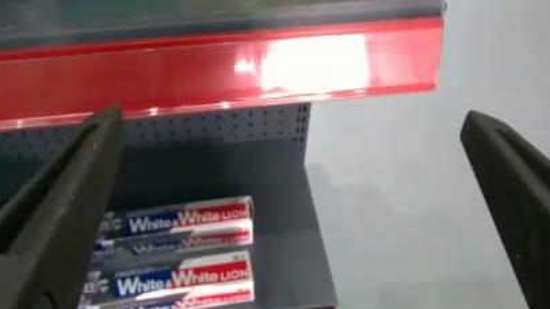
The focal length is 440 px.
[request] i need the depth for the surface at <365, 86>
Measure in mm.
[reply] 250 mm
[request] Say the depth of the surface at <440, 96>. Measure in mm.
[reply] 1586 mm
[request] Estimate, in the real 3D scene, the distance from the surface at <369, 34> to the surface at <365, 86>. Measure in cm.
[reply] 2.9 cm
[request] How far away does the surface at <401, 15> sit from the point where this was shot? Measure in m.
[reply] 0.238 m
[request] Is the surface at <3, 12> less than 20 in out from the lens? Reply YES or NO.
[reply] YES
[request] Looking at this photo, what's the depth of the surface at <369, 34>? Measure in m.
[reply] 0.237 m
